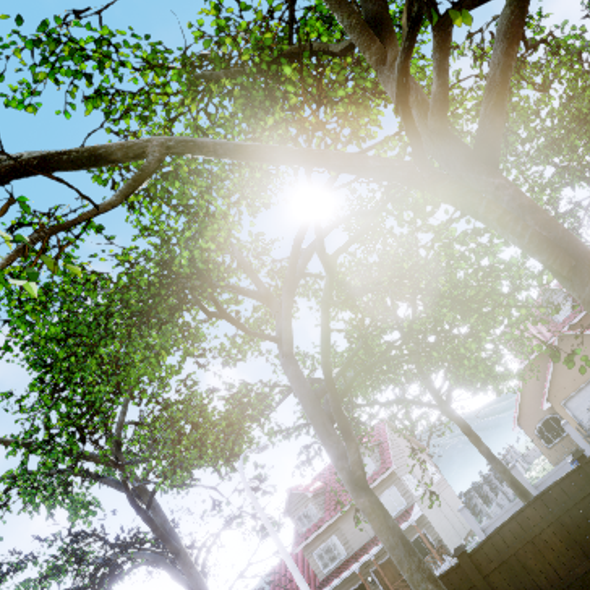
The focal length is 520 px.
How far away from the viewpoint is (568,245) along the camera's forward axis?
477 cm

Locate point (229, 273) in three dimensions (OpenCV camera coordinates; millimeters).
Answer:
(-2047, -808, 17957)

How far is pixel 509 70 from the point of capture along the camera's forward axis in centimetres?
527

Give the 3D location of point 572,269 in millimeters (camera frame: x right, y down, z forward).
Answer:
(2721, -249, 4689)

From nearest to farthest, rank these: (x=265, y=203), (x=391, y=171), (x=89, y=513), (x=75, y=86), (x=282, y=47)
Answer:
(x=391, y=171)
(x=282, y=47)
(x=265, y=203)
(x=75, y=86)
(x=89, y=513)

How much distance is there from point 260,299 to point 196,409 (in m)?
21.4

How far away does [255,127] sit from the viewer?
28.0 ft

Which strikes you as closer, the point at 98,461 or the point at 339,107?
the point at 339,107

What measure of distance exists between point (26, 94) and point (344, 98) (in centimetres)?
451

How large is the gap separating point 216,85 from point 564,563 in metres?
11.1

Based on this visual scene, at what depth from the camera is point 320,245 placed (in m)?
9.38

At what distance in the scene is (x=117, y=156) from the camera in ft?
15.6

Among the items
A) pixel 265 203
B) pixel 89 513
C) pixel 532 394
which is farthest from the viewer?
pixel 532 394

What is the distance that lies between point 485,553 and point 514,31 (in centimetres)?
1025

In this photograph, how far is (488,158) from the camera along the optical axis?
5.26 m

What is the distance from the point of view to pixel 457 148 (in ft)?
17.8

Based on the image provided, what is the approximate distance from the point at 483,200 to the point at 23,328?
9023mm

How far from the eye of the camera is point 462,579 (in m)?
11.0

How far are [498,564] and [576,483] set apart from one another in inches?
93.4

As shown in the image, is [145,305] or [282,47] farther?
[145,305]

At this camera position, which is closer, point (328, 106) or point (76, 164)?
point (76, 164)

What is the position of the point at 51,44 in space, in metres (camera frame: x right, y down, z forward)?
(-2.95, -3.13, 6.80)

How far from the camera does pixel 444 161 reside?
553 centimetres
